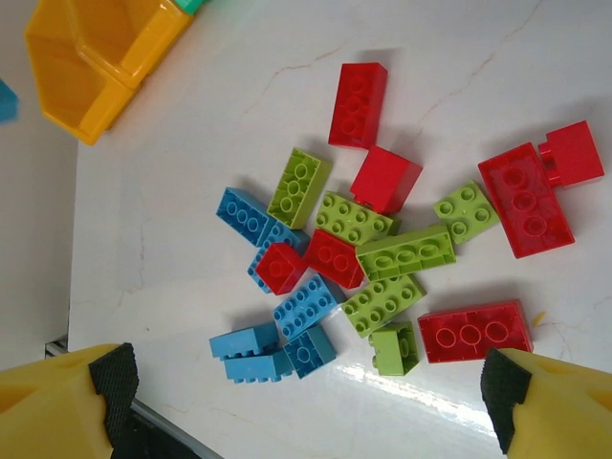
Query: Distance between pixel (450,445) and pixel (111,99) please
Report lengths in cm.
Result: 50.9 cm.
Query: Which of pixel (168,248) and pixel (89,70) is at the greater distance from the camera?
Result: Pixel (89,70).
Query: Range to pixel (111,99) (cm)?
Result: 46.4 cm.
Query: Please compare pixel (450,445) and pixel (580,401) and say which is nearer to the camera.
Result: Pixel (580,401).
